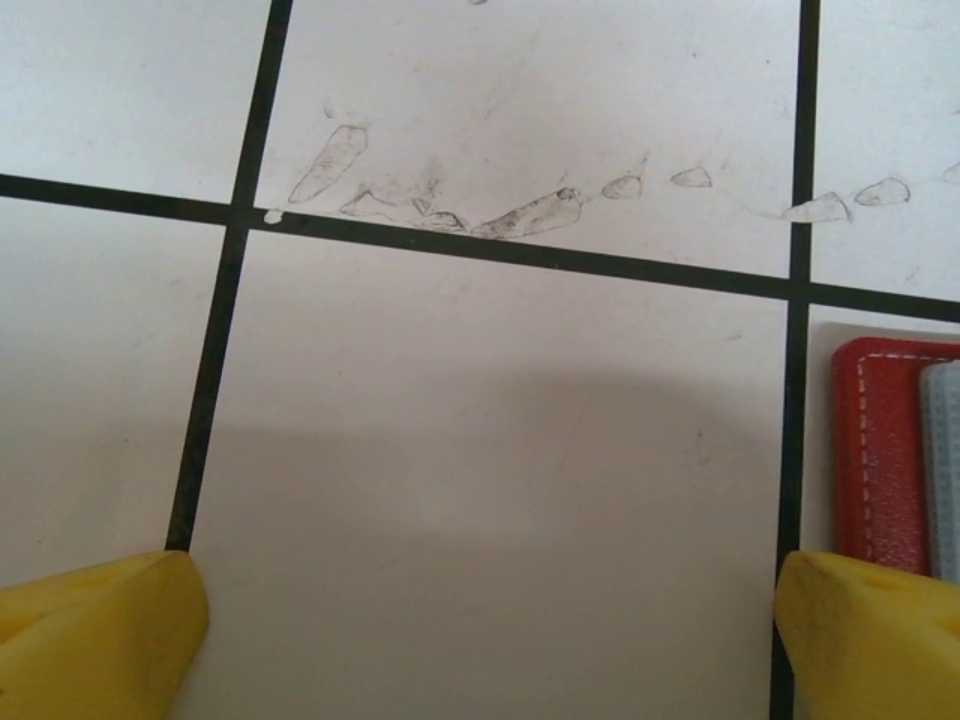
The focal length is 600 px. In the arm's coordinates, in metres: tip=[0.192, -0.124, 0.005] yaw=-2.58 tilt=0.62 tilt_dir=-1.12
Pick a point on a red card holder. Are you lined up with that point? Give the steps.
Red card holder: pixel (878, 441)
Spot straight below the gripper: (484, 576)
Offset right in the picture: about 0.065 m
Offset up in the picture: about 0.022 m
Picture right, in the arm's axes = (cos(yaw), sin(yaw)) = (cos(-2.58), sin(-2.58)) = (-0.846, -0.533)
Picture up, in the arm's axes = (-sin(yaw), cos(yaw)) = (0.533, -0.846)
Move = offset right * picture right + offset up * picture up = 0.065 * (-0.846, -0.533) + 0.022 * (0.533, -0.846) = (-0.043, -0.053) m
Target = tip + move = (0.192, -0.124) + (-0.043, -0.053) = (0.149, -0.177) m
Distance to move = sqrt((-0.043)^2 + (-0.053)^2) = 0.068 m
Lined up (within 0.02 m)? 0.068 >= 0.02, so no
